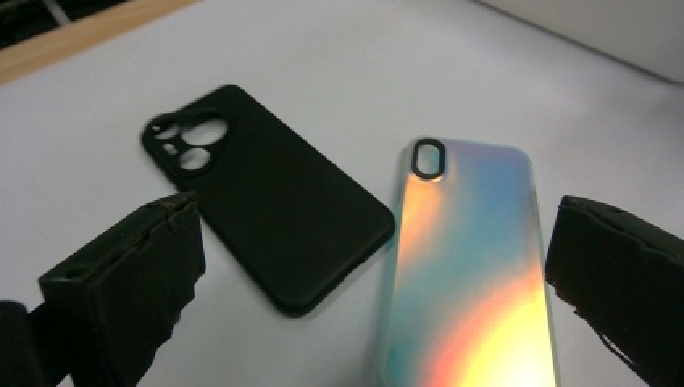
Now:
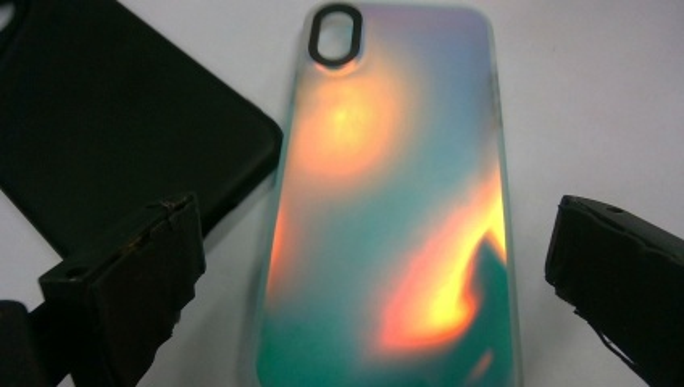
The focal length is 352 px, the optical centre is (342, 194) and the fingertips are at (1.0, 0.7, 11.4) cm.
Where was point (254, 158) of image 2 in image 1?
[378, 232]
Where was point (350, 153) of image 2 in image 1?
[439, 235]
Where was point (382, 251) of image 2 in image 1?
[463, 299]
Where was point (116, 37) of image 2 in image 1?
[290, 150]
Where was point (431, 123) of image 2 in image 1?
[492, 220]
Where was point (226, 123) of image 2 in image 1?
[360, 208]
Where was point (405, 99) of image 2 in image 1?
[474, 203]
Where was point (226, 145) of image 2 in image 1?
[360, 222]
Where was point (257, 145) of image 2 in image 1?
[379, 224]
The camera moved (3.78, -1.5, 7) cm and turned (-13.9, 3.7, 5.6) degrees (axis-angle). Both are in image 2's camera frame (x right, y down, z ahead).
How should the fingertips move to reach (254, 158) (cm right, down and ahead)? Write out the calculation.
In image 1: (378, 232)
Lens distortion: small
With the camera's turn undone = (378, 232) rotated by (13.9, -3.7, -5.6) degrees = (355, 144)
Disparity in x = 355 - 254 = 101 px
Pixels from centre = 355 - 342 = 13 px
Depth = (focal length * move right - pixels from centre * move ahead) / disparity = (352 * 3.78 - 13 * 7) / 101 = (1330.56 - 91) / 101 = 1239.56 / 101 = 12.3 cm
Right of the camera = (x - centre x) * depth / focal length = (254 - 342) * 12.3 / 352 = -3.1 cm
Down from the camera = (y - centre y) * depth / focal length = (158 - 194) * 12.3 / 352 = -1.3 cm
From the fingertips = (right, down, depth) - fingertips = (-3.1, -1.3, 12.3) - (1.0, 0.7, 11.4) = (-4.1, -2.0, 0.9) cm
Between the fingers? no
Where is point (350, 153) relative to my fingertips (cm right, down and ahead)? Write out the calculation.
In image 1: (439, 235)
Lens distortion: small
With the camera's turn undone = (439, 235) rotated by (13.9, -3.7, -5.6) degrees = (415, 141)
Disparity in x = 415 - 350 = 65 px
Pixels from centre = 415 - 342 = 73 px
Depth = (focal length * move right - pixels from centre * move ahead) / disparity = (352 * 3.78 - 73 * 7) / 65 = (1330.56 - 511) / 65 = 819.56 / 65 = 12.6 cm
Right of the camera = (x - centre x) * depth / focal length = (350 - 342) * 12.6 / 352 = 0.3 cm
Down from the camera = (y - centre y) * depth / focal length = (153 - 194) * 12.6 / 352 = -1.5 cm
From the fingertips = (right, down, depth) - fingertips = (0.3, -1.5, 12.6) - (1.0, 0.7, 11.4) = (-0.7, -2.2, 1.2) cm
Between the fingers? no
